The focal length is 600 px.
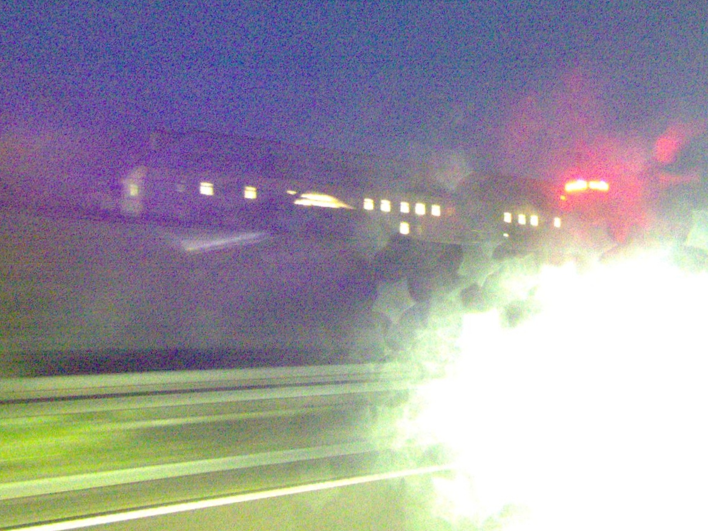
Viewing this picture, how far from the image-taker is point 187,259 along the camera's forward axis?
6.50 meters

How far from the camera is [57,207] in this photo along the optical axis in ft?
19.6

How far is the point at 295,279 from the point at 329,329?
2.39 feet

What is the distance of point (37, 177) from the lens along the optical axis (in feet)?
19.4

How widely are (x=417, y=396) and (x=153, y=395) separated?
3.36 m

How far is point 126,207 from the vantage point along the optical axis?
247 inches

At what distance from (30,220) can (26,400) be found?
1614mm

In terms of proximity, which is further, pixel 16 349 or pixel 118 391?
pixel 16 349

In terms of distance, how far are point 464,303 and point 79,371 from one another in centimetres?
483

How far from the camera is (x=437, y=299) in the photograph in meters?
8.01

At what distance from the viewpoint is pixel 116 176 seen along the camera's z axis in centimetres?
620

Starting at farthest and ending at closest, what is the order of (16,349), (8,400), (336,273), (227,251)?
(336,273) > (227,251) > (16,349) > (8,400)

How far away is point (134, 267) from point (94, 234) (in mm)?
474

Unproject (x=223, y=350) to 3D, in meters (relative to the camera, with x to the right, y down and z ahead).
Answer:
(-1.43, 0.91, 6.67)

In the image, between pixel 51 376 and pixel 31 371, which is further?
pixel 31 371

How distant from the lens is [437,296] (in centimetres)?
802

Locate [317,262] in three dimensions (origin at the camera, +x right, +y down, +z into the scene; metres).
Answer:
(-0.43, -0.03, 7.16)

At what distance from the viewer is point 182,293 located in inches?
255

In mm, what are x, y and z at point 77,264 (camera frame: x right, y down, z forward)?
(-2700, -2, 6025)

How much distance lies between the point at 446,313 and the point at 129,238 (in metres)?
4.11

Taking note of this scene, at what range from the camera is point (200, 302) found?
653 cm

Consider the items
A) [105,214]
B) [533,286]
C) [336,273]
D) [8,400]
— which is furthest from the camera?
[533,286]

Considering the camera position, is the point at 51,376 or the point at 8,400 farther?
the point at 51,376
